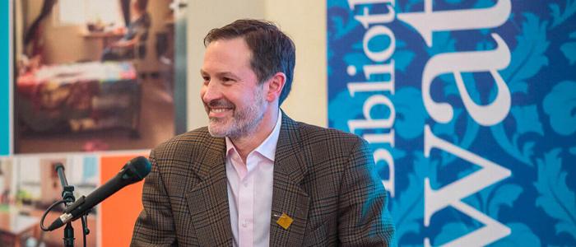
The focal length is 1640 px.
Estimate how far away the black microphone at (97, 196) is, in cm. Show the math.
Edge pixels: (46, 230), (149, 161)
True size parallel to the image plane ≈ 22.3 cm
Size in the image = sqrt((149 - 46)^2 + (230 - 161)^2) = 124 px
Depth = focal length * true size / size in the image = 1640 * 22.3 / 124 = 294.9 cm
